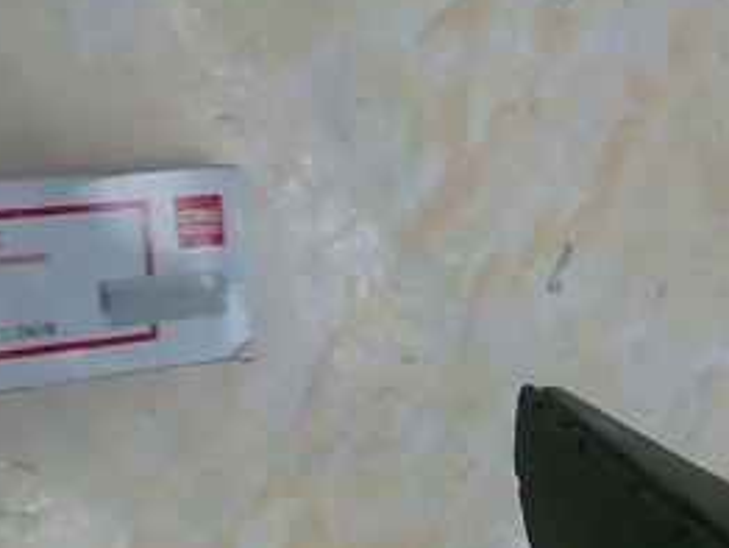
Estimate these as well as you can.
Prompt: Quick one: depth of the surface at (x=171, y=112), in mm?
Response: 215 millimetres

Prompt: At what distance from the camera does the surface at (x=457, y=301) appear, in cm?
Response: 26 centimetres

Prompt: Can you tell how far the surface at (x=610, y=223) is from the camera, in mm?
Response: 279 millimetres

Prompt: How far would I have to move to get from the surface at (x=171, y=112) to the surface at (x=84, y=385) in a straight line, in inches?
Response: 2 inches

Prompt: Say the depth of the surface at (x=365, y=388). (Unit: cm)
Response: 25 centimetres

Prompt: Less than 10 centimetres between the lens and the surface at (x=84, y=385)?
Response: no

